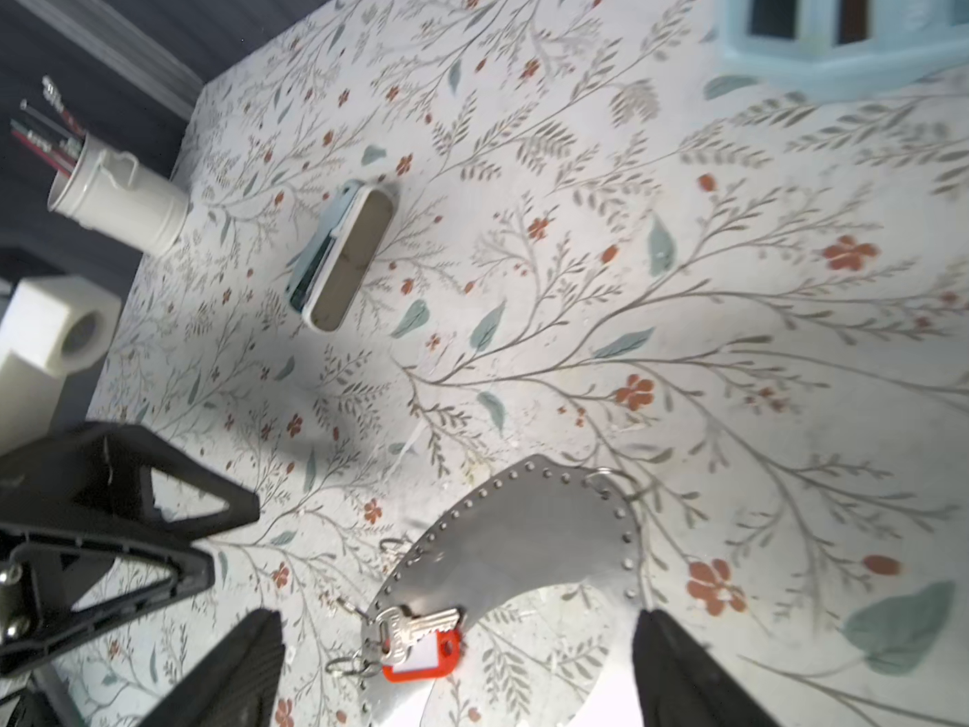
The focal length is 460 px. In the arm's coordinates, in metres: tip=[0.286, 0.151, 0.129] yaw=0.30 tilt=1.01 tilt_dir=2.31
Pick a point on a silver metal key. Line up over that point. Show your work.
Silver metal key: pixel (419, 622)
Where the gripper would land: (621, 608)
Error right in the picture ≈ -0.105 m
Error up in the picture ≈ -0.008 m
Picture right, in the arm's axes = (cos(yaw), sin(yaw)) = (cos(0.30), sin(0.30)) = (0.955, 0.296)
Picture up, in the arm's axes = (-sin(yaw), cos(yaw)) = (-0.296, 0.955)
Move = error right · picture right + error up · picture up = -0.105 · (0.955, 0.296) + (-0.008) · (-0.296, 0.955) = (-0.098, -0.039) m
Target = tip + move = (0.286, 0.151) + (-0.098, -0.039) = (0.188, 0.112) m
Distance to move = √((-0.098)² + (-0.039)²) = 0.105 m
Lined up to begin with (within 0.02 m)? 0.105 ≥ 0.02, so no
